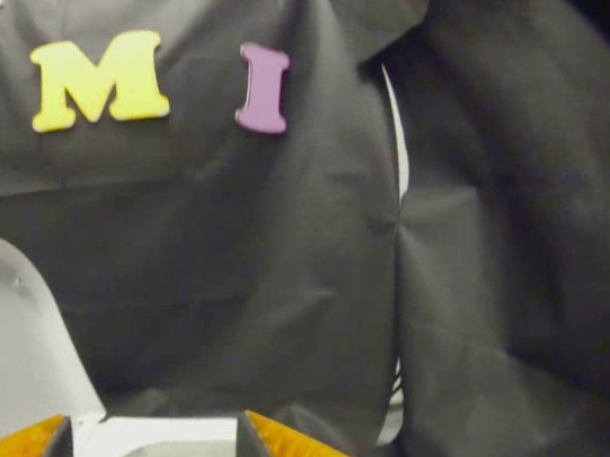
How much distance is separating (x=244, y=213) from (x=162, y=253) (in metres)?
0.247

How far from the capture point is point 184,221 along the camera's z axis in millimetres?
889

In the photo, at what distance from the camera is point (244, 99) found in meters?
0.923

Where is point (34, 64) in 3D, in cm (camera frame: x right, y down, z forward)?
(-66.8, -58.1, 71.1)

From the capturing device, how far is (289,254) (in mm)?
976

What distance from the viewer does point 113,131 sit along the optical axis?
31.88 inches

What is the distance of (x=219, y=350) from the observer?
3.098 feet

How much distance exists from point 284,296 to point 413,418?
0.539m

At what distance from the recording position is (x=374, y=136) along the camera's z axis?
38.21 inches

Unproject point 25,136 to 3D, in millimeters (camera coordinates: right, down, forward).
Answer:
(-694, -320, 725)

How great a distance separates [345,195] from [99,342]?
81.5cm

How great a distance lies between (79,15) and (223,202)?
797 mm

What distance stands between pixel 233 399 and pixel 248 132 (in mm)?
861

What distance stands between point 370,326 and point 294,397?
32.1cm

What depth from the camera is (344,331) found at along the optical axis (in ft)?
3.195

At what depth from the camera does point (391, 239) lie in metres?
0.981

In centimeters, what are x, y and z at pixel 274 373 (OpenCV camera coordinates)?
(-6.4, 46.4, 95.8)

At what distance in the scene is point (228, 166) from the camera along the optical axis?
0.915 m
